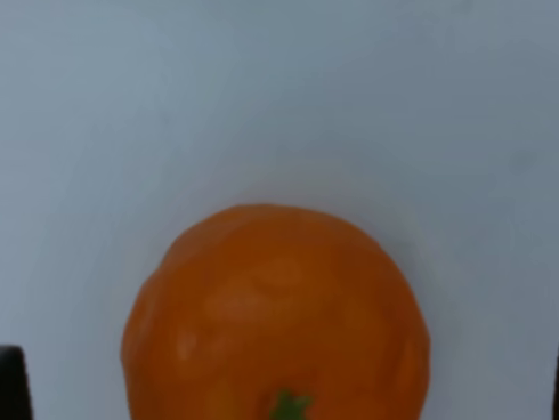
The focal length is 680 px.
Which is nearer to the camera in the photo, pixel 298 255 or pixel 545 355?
pixel 298 255

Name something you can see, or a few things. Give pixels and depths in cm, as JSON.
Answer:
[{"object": "orange", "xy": [275, 331], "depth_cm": 13.6}]

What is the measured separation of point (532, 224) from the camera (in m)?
0.198

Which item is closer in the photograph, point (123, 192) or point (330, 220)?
point (330, 220)

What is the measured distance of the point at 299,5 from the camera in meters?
0.184

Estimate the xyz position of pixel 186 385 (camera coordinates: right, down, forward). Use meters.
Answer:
(-0.019, 0.035, 0.138)

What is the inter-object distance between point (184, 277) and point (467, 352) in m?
0.101

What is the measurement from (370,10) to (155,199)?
79 millimetres

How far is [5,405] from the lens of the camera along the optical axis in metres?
0.109

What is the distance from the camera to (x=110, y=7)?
0.183 meters

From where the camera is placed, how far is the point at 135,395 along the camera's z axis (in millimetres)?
149

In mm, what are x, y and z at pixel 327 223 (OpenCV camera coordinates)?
(11, 3, 155)

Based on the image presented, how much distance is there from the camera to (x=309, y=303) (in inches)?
5.42

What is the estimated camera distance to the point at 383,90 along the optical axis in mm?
190

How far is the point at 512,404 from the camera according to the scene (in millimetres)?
210

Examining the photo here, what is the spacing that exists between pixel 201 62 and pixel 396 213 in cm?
6.9

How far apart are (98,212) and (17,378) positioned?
85 mm
